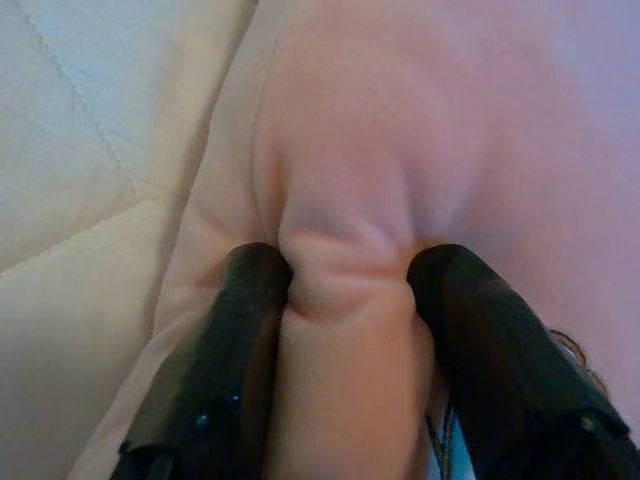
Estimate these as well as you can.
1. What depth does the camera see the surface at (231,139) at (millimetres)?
102
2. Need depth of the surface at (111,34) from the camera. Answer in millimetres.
128
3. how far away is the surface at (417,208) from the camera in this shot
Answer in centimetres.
8.8
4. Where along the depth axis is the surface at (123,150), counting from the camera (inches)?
4.7
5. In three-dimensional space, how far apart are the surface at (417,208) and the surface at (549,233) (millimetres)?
39
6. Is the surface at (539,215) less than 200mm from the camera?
yes
